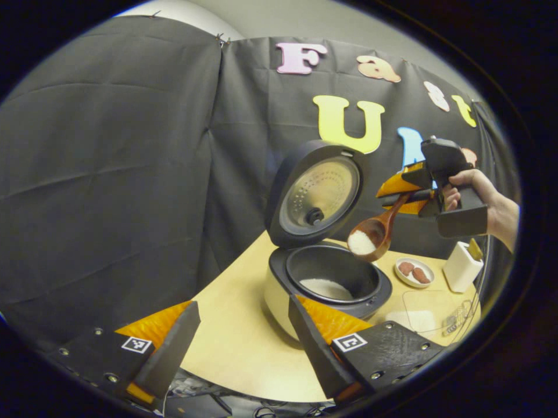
The spot at <257, 111> is at a depth of 84.5 cm.
The spot at <317, 134> is at a depth of 82.1 cm.
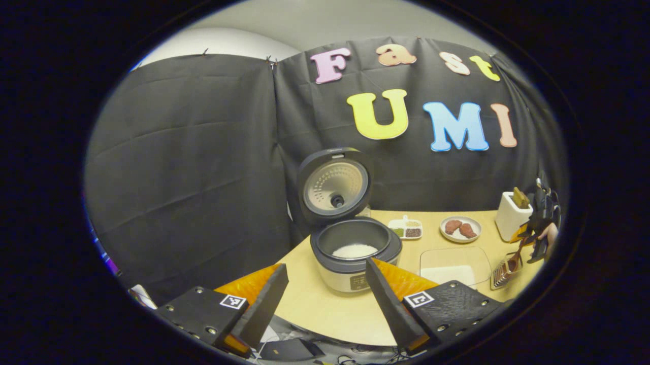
The spot at <223, 88> is at a depth of 70.4 cm.
The spot at <227, 279> is at a depth of 72.3 cm.
